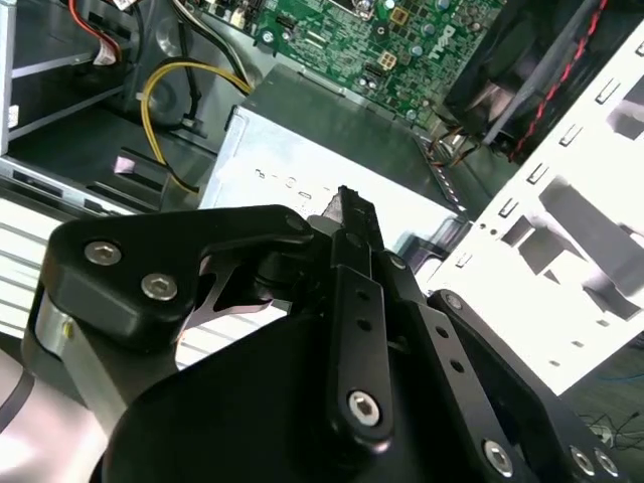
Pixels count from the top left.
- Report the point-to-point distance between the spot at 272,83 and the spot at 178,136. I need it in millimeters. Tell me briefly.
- Roughly 138 mm.
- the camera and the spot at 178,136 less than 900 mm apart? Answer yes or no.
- yes
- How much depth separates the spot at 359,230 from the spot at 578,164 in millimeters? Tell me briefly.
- It's 222 mm farther away.
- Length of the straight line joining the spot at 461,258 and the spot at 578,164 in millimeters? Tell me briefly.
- 221 mm
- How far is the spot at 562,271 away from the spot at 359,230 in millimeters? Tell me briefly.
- I get 377 mm.
